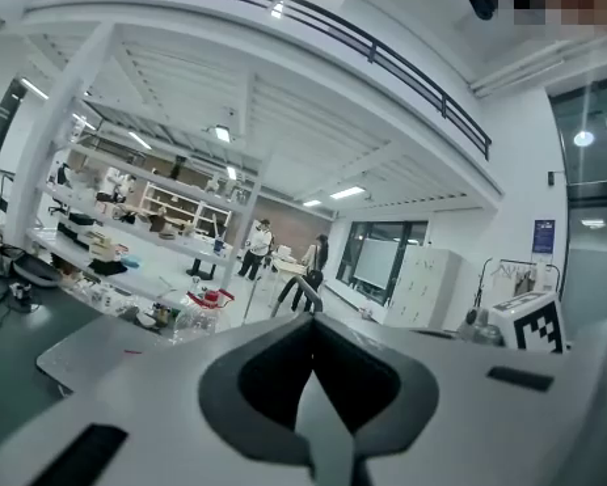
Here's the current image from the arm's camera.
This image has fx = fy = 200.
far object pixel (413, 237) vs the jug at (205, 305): Pixel (413, 237)
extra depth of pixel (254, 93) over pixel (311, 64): 0.76 m
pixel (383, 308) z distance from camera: 4.35 m
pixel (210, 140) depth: 1.30 m
